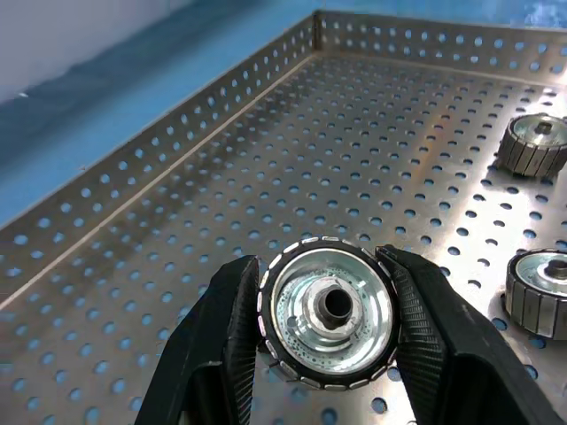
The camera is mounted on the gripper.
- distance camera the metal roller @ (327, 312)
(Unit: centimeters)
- ~8.3 centimeters
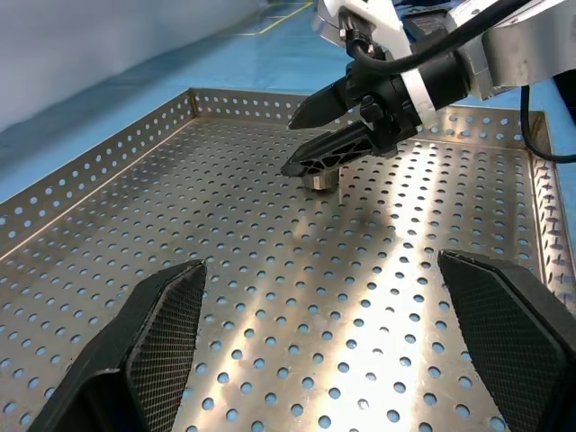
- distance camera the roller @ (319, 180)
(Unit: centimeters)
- ~31.0 centimeters
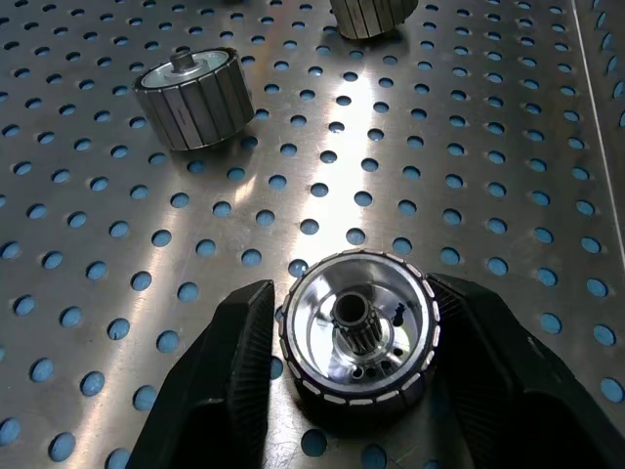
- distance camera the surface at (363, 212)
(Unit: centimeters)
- ~13.2 centimeters
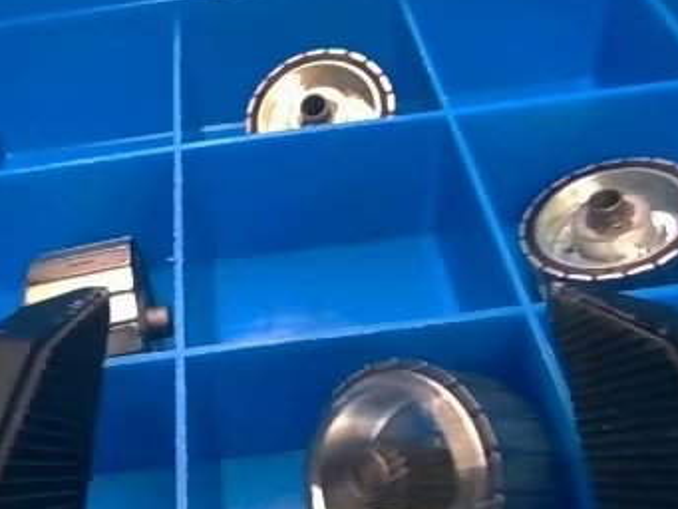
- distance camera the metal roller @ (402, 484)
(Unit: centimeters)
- ~11.7 centimeters
